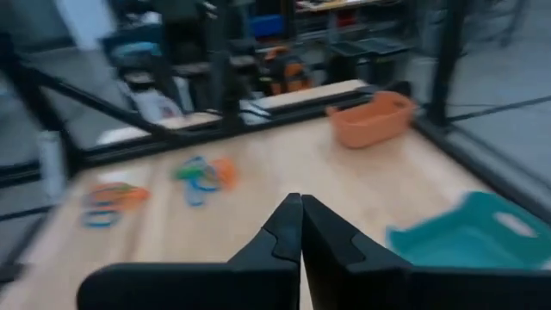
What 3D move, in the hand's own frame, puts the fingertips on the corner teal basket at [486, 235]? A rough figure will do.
It's 250 mm to the right, 158 mm down and 191 mm forward in the gripper's frame.
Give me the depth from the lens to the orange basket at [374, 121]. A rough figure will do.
Its depth is about 514 mm.
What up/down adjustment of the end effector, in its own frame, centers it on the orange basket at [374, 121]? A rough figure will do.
The TCP, moving up or down in the gripper's frame to center on the orange basket at [374, 121], needs to go 66 mm down.
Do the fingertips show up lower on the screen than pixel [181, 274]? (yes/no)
No.
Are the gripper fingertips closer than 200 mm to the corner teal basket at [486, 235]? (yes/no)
no
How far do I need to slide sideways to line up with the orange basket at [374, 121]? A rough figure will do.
About 167 mm to the right, I think.
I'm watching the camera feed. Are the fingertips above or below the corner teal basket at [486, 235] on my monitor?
In the camera image, the fingertips are above the corner teal basket at [486, 235].
